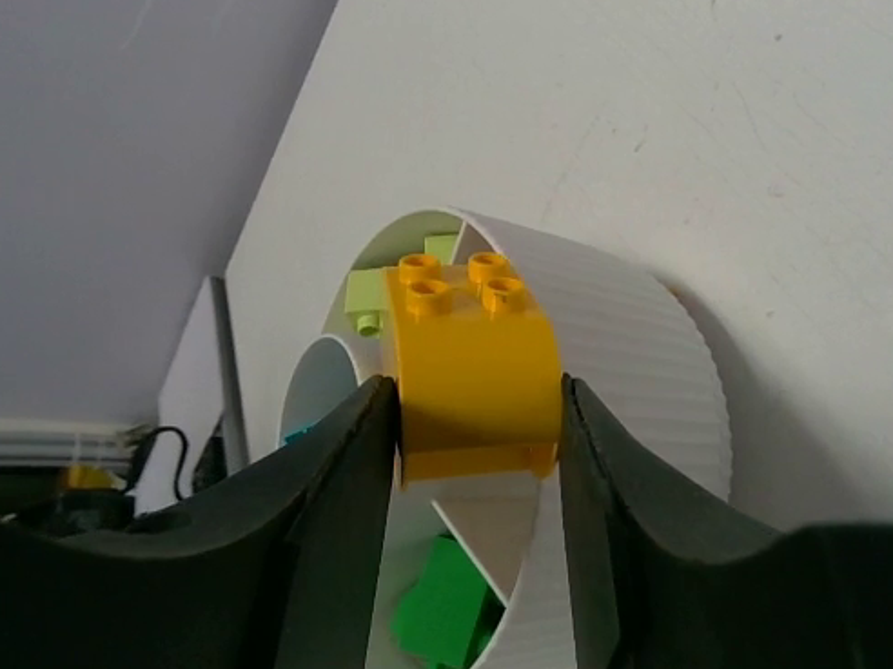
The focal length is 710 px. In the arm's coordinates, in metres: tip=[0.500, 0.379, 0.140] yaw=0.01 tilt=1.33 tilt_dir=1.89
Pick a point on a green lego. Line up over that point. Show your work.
Green lego: pixel (447, 619)
Where the gripper would land: (782, 438)
Gap right in the picture ≈ -0.060 m
Gap up in the picture ≈ -0.051 m
Picture right, in the arm's axes = (cos(yaw), sin(yaw)) = (cos(0.01), sin(0.01)) = (1.000, 0.010)
Picture up, in the arm's axes = (-sin(yaw), cos(yaw)) = (-0.010, 1.000)
Move = gap right × picture right + gap up × picture up = -0.060 × (1.000, 0.010) + (-0.051) × (-0.010, 1.000) = (-0.059, -0.052) m
Target = tip + move = (0.500, 0.379) + (-0.059, -0.052) = (0.441, 0.327) m
Length of the move = √((-0.059)² + (-0.052)²) = 0.079 m
Lined up before moving (within 0.02 m)? 0.079 ≥ 0.02, so no
